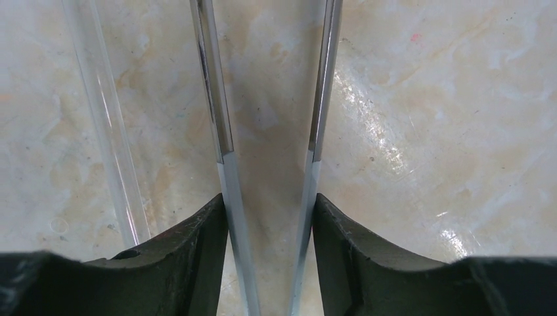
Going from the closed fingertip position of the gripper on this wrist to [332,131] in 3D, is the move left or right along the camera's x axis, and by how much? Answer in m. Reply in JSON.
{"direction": "right", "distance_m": 0.031}

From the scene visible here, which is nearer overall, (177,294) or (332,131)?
(177,294)

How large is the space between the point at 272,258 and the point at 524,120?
149 millimetres

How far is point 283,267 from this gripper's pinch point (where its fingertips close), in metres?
0.04

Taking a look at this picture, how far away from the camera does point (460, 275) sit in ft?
0.12

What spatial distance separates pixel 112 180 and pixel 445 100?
0.18m

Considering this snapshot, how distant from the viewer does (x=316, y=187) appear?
0.494ft

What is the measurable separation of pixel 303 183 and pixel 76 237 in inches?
5.21

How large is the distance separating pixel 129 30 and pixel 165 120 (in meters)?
0.04

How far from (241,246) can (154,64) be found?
0.342 ft

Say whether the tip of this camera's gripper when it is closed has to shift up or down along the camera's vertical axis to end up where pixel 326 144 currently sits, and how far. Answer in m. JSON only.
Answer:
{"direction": "up", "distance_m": 0.028}

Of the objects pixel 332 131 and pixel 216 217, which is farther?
pixel 332 131

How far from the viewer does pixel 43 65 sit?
0.14 metres

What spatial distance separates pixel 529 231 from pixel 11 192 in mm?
286

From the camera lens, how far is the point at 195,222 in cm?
10.1

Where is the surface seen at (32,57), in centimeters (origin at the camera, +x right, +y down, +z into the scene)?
(-12.0, -5.0, 13.6)

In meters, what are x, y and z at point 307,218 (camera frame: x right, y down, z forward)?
(0.016, 0.032, 0.155)

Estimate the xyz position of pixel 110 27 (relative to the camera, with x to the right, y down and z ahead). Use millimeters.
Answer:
(-80, -62, 132)

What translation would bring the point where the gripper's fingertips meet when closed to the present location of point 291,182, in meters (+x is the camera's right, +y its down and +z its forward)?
(0.011, -0.009, 0.001)

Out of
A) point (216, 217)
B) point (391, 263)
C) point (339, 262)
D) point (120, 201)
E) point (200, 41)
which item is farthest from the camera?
point (120, 201)

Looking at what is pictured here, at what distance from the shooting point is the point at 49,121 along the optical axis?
14.4 centimetres

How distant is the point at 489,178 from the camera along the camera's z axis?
0.15m

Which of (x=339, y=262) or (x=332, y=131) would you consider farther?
(x=332, y=131)

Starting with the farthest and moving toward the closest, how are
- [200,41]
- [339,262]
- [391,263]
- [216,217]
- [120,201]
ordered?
[120,201], [200,41], [216,217], [339,262], [391,263]

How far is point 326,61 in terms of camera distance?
5.32 inches

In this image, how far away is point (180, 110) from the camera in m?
0.14

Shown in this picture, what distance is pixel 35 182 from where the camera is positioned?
0.498ft
